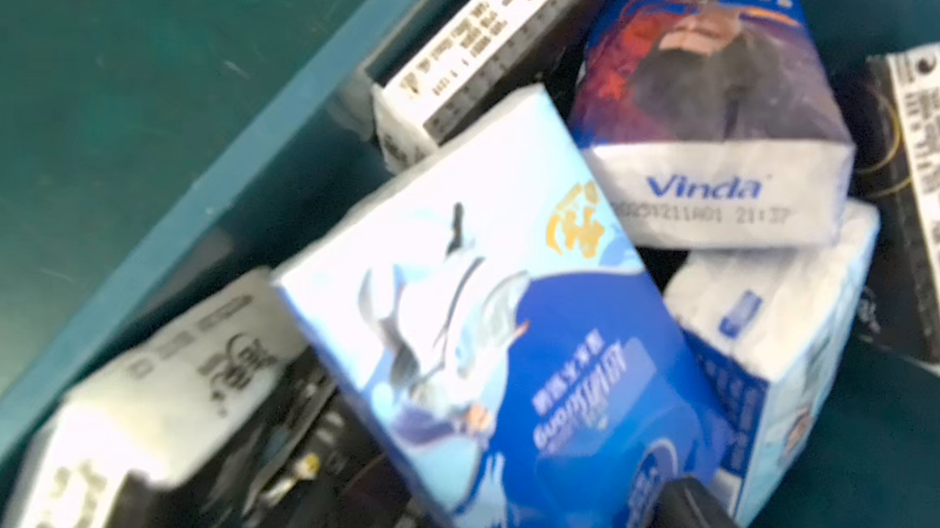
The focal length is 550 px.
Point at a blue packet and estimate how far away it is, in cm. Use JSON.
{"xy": [476, 301], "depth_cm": 8.3}
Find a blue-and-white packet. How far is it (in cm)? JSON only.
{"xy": [762, 308], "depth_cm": 10.4}
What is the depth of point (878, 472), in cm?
14.0
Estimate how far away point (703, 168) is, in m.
0.100
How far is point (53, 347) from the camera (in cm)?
7.3
